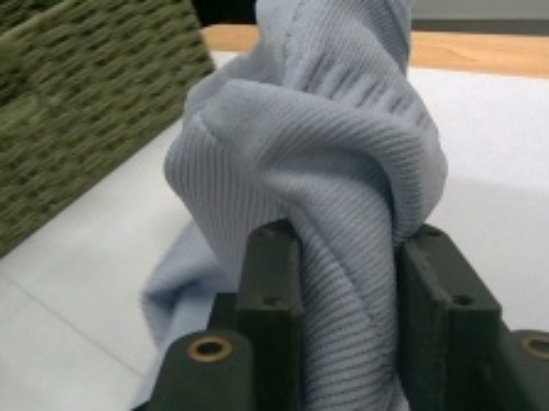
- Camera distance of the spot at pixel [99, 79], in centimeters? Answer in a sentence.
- Along the camera's viewing axis, the spot at pixel [99, 79] is 40.4cm out.
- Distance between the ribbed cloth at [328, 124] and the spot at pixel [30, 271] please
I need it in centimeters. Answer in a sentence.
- The segment joining the ribbed cloth at [328, 124] and the spot at pixel [30, 271] has a length of 31.2cm.
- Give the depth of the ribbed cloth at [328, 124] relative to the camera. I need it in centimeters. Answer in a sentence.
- The ribbed cloth at [328, 124] has a depth from the camera of 10.0cm.
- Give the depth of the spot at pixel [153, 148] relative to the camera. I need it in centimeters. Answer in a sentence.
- The depth of the spot at pixel [153, 148] is 43.3cm.
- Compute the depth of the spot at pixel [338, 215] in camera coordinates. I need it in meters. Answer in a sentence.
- The range from the camera to the spot at pixel [338, 215] is 0.099m.
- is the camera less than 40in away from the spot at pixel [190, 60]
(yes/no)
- Yes.
